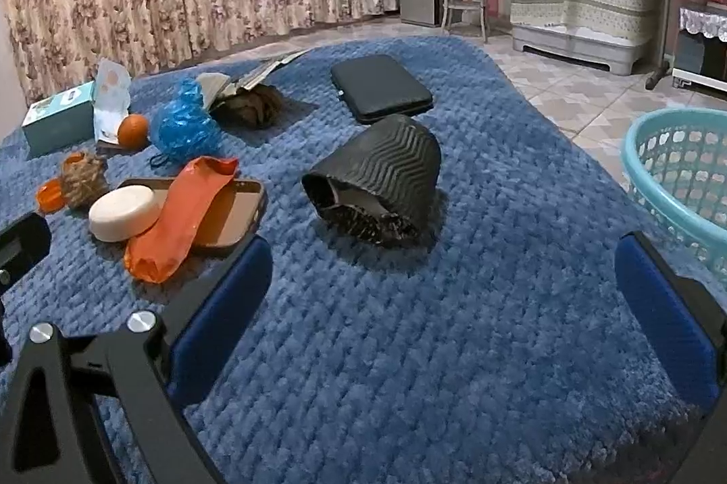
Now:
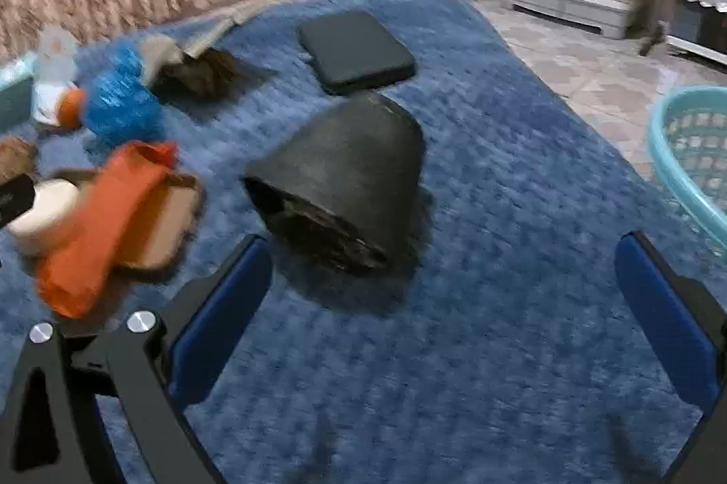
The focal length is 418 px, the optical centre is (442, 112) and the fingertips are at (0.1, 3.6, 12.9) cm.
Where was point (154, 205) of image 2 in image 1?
[224, 202]
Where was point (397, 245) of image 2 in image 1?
[422, 223]
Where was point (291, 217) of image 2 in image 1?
[340, 208]
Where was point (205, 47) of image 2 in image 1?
[256, 82]
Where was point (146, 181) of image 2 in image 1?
[216, 185]
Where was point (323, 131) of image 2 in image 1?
[365, 141]
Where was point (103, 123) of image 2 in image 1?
[172, 141]
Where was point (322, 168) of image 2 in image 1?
[367, 165]
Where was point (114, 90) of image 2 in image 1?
[182, 114]
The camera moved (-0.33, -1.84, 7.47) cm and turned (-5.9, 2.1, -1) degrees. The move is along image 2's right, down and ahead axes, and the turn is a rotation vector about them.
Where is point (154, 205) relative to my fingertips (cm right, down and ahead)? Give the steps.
In image 1: (224, 202)
Lens distortion: too large to triangulate
Depth ≈ 19.8 cm
Right of the camera ≈ -16.9 cm
Down from the camera ≈ 5.5 cm
Offset = (right, down, depth) − fingertips = (-16.9, 5.5, 19.8) − (0.1, 3.6, 12.9) = (-17.0, 1.9, 6.9) cm
Is that point where the fingertips would close? no
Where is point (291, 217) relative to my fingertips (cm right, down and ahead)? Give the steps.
In image 1: (340, 208)
Lens distortion: small
Corrected for the turn = (340, 208) rotated by (5.9, -2.1, 1) degrees = (324, 162)
Parallax in y = 162 − 217 = -55 px
Pixels from centre = 162 − 112 = 50 px
Depth = (focal length × move down − pixels from centre × move ahead) / parallax = (418 × (-1.84) − 50 × 7.47) / (-55) = (-769.12 − 373.5) / (-55) = -1142.62 / (-55) = 20.8 cm
Right of the camera ≈ -8.0 cm
Down from the camera ≈ 5.6 cm
Offset = (right, down, depth) − fingertips = (-8.0, 5.6, 20.8) − (0.1, 3.6, 12.9) = (-8.1, 2.0, 7.9) cm
Is that point where the fingertips would close? no
